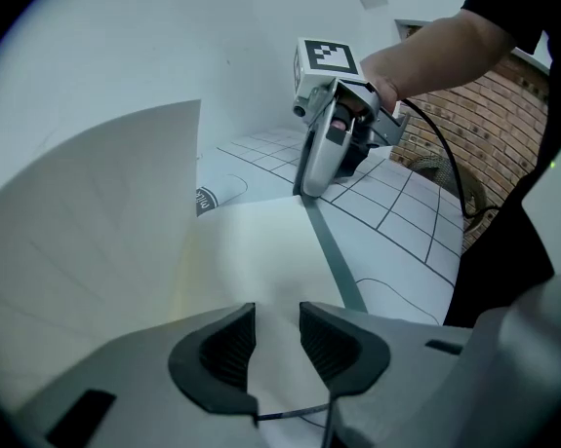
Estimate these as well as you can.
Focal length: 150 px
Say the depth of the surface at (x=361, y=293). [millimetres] about 116 mm
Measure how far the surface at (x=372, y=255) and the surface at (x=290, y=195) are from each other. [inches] about 5.3 in
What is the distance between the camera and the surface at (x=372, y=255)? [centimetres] about 13.8 cm
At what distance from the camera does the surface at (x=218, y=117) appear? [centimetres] about 38.7 cm
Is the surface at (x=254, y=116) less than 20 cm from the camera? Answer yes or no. no
